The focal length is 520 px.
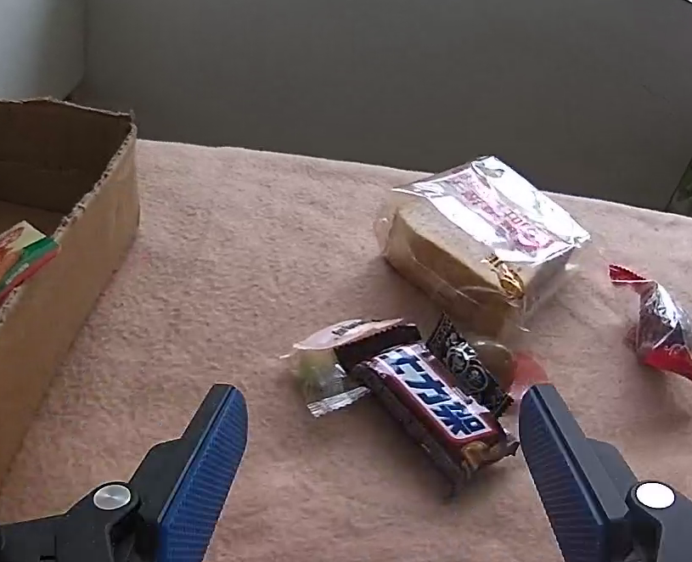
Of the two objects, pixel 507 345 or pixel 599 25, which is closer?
pixel 507 345

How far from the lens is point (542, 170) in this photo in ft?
2.832

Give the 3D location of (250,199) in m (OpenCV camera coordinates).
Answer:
(-0.057, -0.048, 0.304)

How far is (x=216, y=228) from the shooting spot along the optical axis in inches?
10.97

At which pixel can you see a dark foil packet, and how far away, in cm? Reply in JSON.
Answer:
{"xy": [466, 360], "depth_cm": 21.0}

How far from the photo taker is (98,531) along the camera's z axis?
0.226 ft

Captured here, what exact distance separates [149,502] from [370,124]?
0.768 metres

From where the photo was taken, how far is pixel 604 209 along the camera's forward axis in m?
0.378

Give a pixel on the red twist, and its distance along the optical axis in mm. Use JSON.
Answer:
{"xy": [661, 326], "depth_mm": 239}

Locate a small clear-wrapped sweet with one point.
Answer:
(322,368)

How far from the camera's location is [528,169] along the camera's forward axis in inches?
33.89

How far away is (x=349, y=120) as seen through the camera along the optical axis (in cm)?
78.2

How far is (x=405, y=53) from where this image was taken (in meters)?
0.713

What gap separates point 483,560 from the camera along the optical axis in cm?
16.6

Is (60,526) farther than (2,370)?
No

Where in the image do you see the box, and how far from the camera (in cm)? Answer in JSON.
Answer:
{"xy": [88, 237], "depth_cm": 19.1}

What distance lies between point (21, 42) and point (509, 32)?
66.9 cm

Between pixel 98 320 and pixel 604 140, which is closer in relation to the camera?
pixel 98 320

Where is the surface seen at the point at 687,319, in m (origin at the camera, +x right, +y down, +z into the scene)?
(0.185, 0.023, 0.241)

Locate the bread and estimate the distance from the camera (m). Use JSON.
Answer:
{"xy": [479, 253], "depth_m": 0.245}

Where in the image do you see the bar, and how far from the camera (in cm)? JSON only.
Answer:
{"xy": [432, 413], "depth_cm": 19.5}

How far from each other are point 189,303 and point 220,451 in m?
0.147

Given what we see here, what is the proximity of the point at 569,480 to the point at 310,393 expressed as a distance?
138 mm
